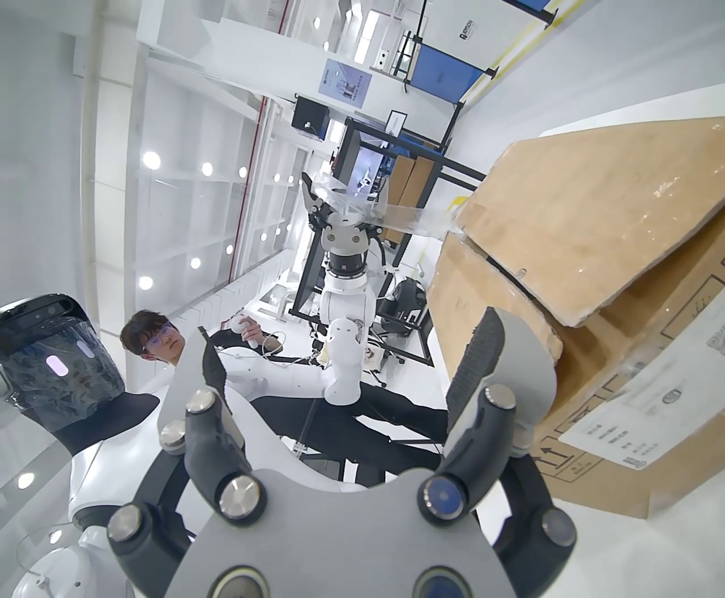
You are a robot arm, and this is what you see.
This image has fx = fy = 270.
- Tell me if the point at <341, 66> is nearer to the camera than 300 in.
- Yes.
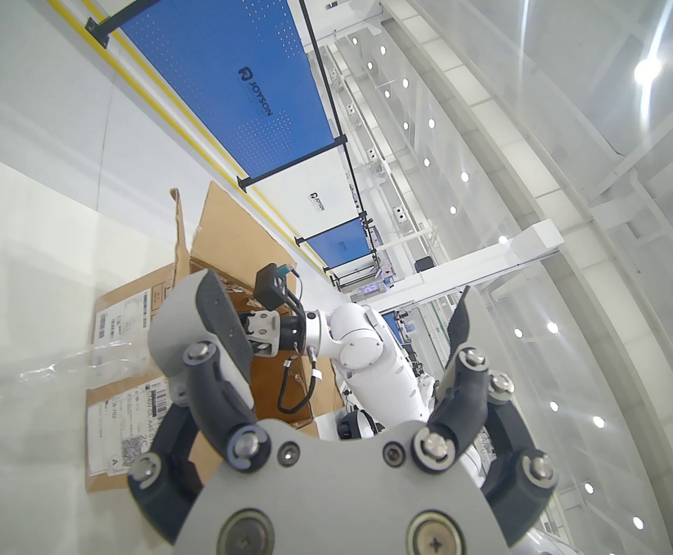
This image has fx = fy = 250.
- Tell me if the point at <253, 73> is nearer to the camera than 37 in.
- No.
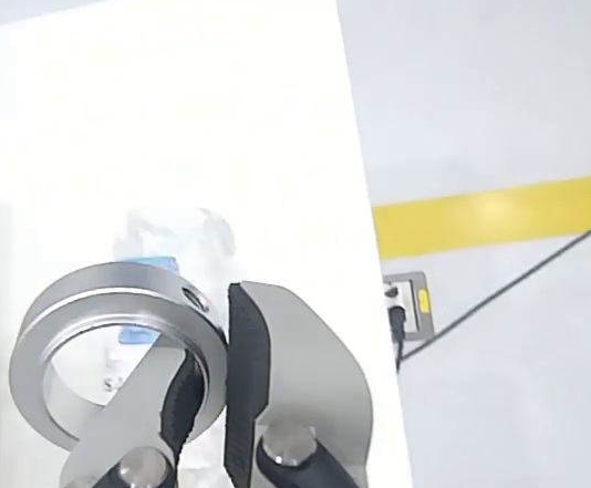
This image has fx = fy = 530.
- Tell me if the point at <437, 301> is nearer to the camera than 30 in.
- No.
